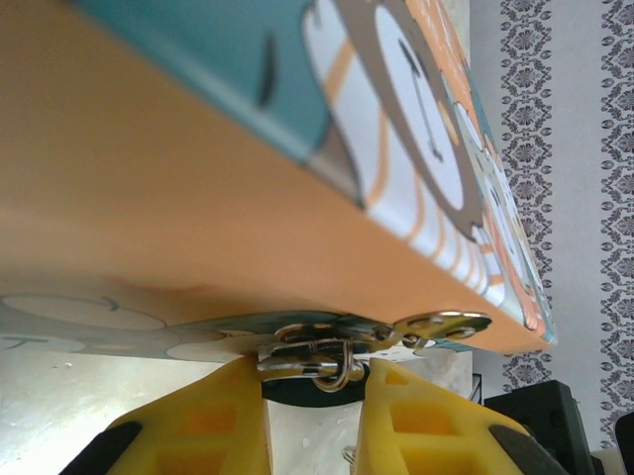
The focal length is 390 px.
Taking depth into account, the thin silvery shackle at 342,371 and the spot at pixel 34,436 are 8.9 cm apart.
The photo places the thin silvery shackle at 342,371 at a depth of 7.8 cm.
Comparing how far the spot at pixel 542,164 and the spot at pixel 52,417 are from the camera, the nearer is the spot at pixel 52,417.
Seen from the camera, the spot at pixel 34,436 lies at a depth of 10.4 cm.
